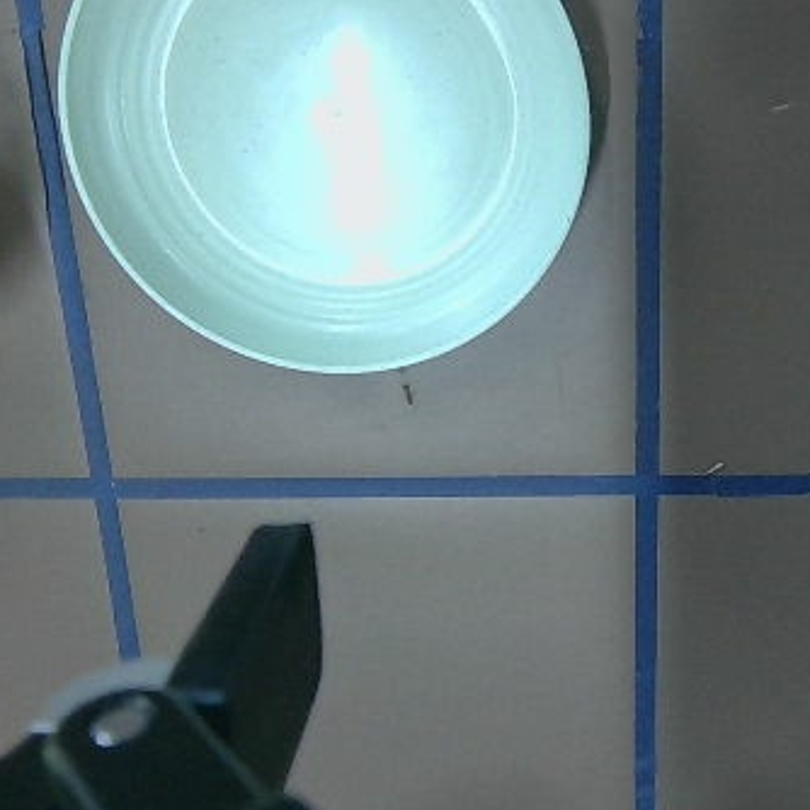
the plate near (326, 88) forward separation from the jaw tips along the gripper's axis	288 millimetres
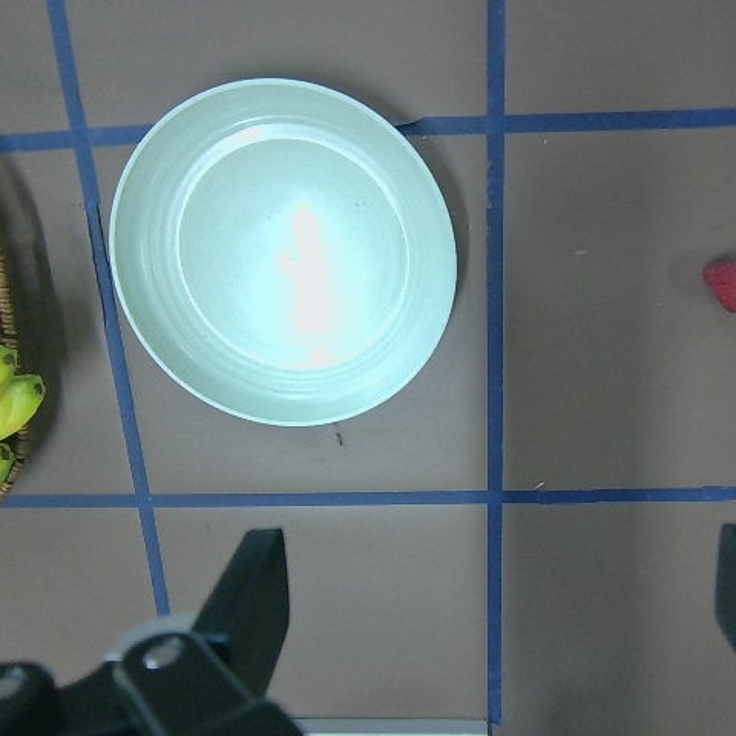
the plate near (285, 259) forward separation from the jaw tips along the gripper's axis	277 millimetres
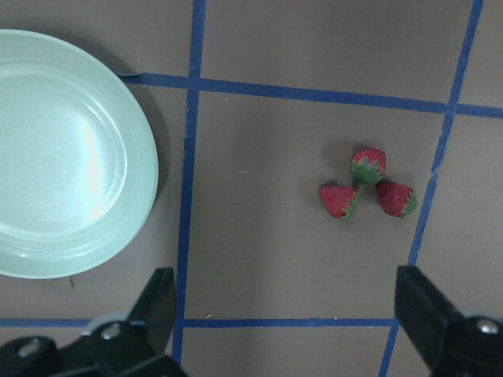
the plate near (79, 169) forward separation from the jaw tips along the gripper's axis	154 millimetres
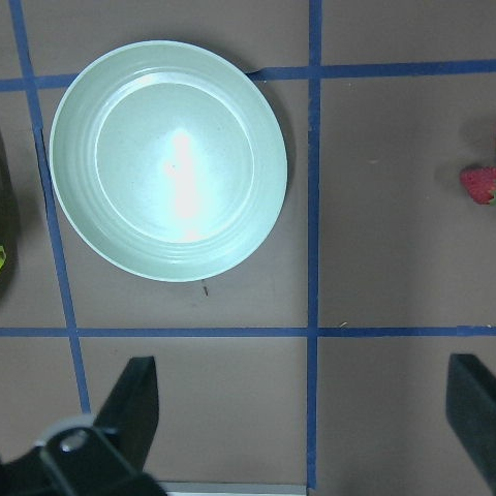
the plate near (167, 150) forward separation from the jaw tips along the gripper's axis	268 millimetres
